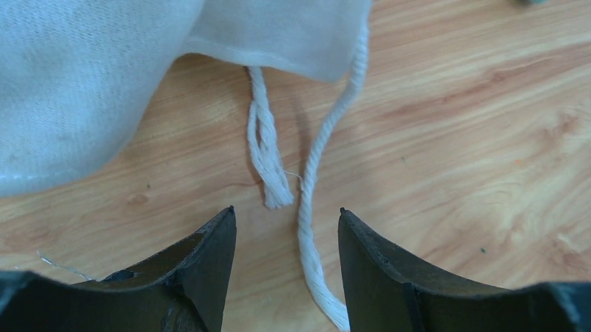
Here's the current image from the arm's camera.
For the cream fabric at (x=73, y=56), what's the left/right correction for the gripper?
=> Left: 1.8 inches.
